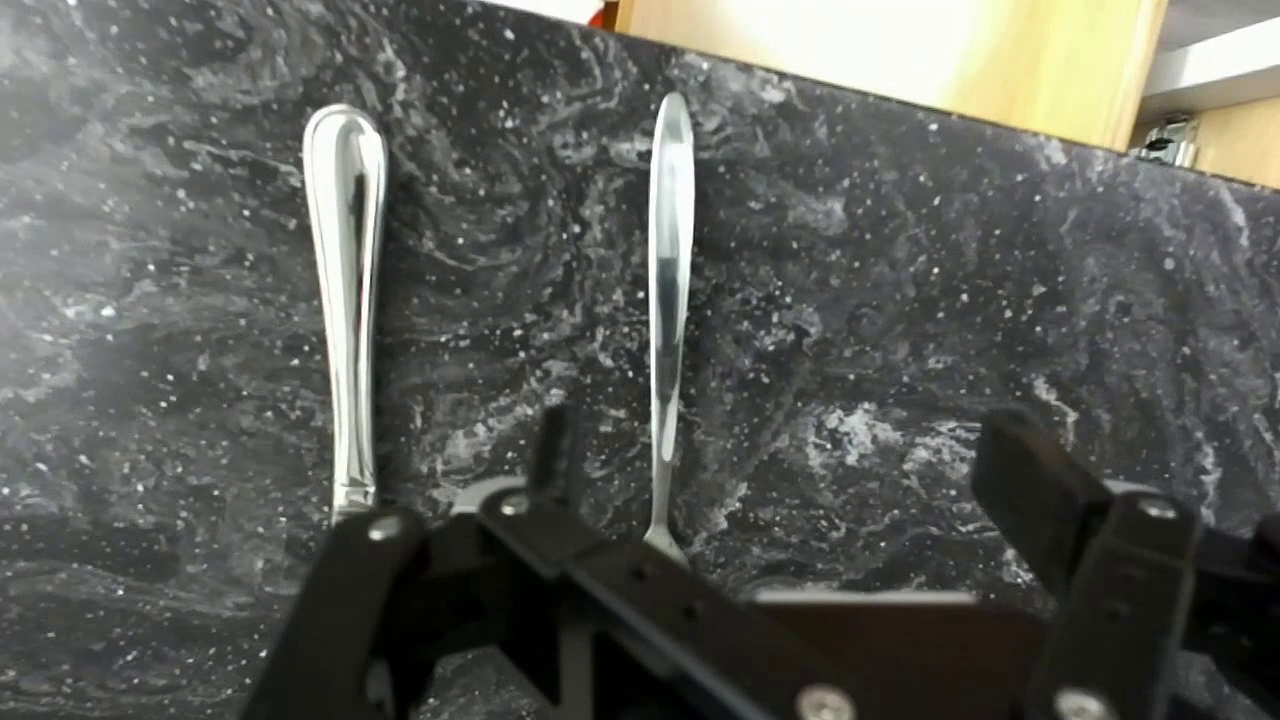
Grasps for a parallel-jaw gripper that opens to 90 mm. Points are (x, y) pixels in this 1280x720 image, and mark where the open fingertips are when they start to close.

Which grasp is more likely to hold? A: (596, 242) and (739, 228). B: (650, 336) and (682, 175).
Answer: A

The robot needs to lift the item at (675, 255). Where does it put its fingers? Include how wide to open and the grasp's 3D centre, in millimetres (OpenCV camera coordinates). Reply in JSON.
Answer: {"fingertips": [[609, 231], [725, 232]], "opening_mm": 34, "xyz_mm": [7, -38, 214]}

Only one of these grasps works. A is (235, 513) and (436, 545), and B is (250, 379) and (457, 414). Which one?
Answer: B

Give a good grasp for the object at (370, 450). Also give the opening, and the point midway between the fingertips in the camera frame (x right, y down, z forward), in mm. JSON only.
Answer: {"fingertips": [[281, 294], [434, 255]], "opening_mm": 44, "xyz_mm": [-81, -25, 208]}

